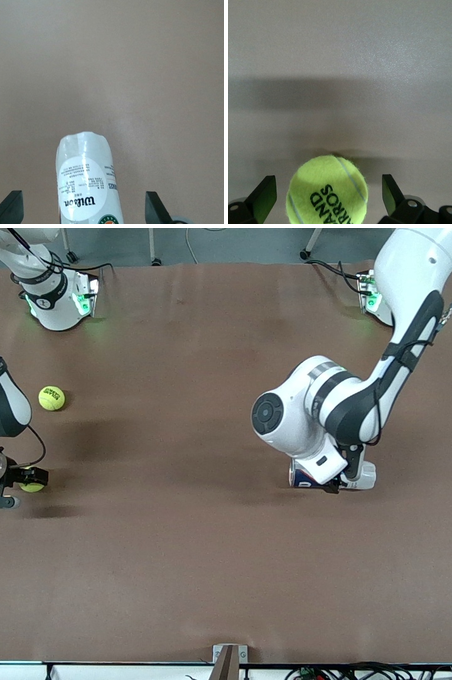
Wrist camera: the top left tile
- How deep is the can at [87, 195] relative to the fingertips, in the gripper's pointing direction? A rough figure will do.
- about 5 cm
